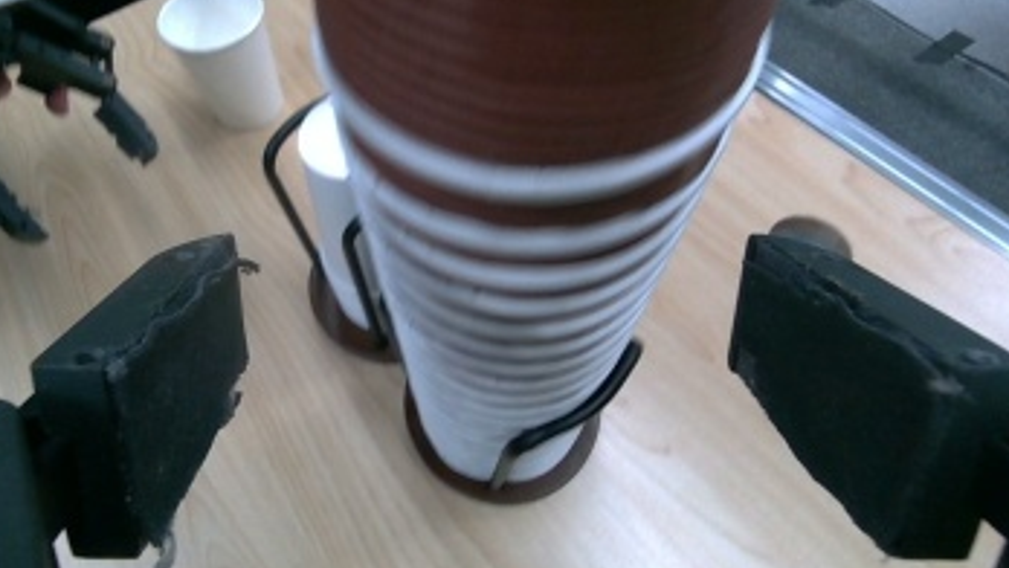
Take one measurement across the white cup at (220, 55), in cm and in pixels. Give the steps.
Actual size ~ 5.8 cm
Edges: (182, 64), (267, 46)
Apparent size = sqrt((267 - 182)**2 + (64 - 46)**2) = 87 px
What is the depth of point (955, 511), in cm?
6.4
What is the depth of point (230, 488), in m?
0.344
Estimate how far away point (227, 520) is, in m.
0.335
